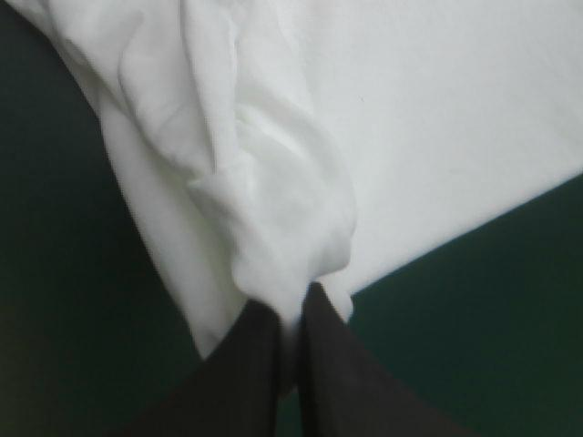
distance camera pixel x=442, y=418
[A] 63 mm [B] 34 mm
=> [A] 63 mm
Please compare pixel x=185, y=114 and pixel x=60, y=412 and say which is nearer to the camera.
[A] pixel x=185, y=114 [B] pixel x=60, y=412
=> [A] pixel x=185, y=114
Compute the norm of the vector from pixel x=185, y=114 to pixel x=51, y=77.
[A] 18 mm [B] 78 mm [C] 9 mm [D] 38 mm
=> [B] 78 mm
Tell which is farther away: pixel x=224, y=368 or pixel x=60, y=311.
[A] pixel x=224, y=368 [B] pixel x=60, y=311
=> [B] pixel x=60, y=311
